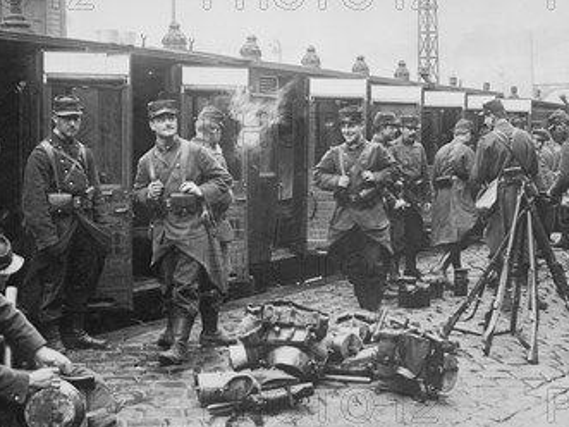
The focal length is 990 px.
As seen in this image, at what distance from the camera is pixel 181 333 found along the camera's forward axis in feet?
26.0

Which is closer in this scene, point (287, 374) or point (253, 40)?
point (287, 374)

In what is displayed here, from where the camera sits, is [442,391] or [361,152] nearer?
[442,391]

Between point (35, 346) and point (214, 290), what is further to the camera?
point (214, 290)

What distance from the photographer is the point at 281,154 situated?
13417 millimetres

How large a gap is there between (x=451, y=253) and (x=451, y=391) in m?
4.65

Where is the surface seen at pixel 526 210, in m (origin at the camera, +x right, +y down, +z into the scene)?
(2.10, -0.02, 8.48)

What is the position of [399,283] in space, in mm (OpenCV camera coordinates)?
(1235, 748, 10622)

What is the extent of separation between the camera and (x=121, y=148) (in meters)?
9.56

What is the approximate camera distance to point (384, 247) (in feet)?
31.7

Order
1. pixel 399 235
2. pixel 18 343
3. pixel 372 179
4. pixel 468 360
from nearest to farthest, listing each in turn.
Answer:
1. pixel 18 343
2. pixel 468 360
3. pixel 372 179
4. pixel 399 235

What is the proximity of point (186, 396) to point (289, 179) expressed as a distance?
682 centimetres

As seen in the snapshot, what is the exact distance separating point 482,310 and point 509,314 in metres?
0.59

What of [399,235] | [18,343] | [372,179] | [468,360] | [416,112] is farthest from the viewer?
[416,112]

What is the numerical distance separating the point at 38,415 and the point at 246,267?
5451 millimetres

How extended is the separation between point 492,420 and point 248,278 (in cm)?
528

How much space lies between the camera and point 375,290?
32.6ft

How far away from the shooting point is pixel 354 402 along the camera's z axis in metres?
6.78

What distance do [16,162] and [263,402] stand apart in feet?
17.0

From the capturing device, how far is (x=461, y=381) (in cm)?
733

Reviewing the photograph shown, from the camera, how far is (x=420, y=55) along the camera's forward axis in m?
27.6

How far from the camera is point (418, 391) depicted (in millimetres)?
6795

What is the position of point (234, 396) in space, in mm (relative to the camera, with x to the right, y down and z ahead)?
(-321, 1191, 6551)
